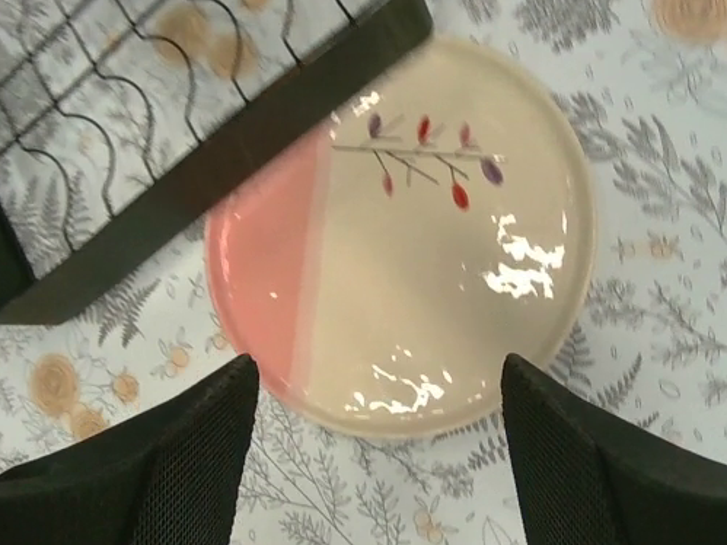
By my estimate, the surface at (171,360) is three hundred forty-nine millimetres from the camera.
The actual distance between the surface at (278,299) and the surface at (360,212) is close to sixty-seven millimetres.
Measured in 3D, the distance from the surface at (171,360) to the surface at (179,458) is two hundred seventy-two millimetres.
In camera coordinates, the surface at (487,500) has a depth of two hundred eighty-three millimetres.
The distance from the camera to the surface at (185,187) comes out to two hundred eighty-seven millimetres.
